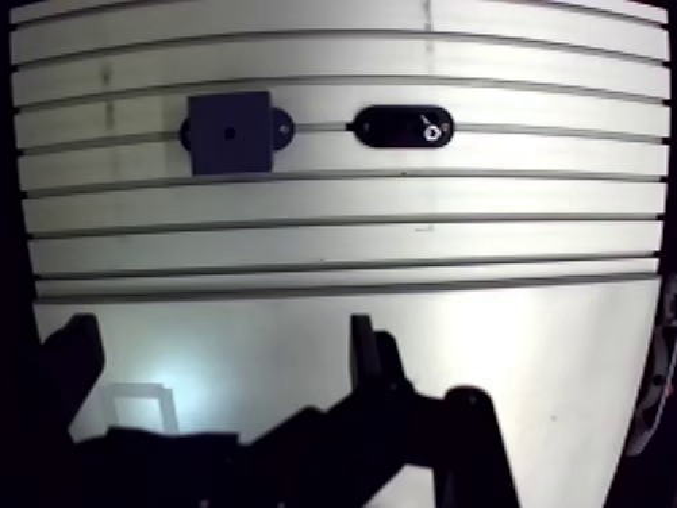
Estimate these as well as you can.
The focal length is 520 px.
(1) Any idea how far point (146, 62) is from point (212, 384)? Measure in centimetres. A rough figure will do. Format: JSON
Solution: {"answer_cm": 37}
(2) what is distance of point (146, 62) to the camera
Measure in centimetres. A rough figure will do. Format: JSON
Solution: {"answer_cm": 49}
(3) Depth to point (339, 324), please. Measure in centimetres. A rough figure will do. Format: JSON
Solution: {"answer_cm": 57}
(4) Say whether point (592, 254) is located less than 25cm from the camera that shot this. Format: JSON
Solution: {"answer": false}
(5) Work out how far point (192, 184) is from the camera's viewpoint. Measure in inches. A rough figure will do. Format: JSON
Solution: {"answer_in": 21}
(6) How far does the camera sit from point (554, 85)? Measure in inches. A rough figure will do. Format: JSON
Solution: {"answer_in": 21}
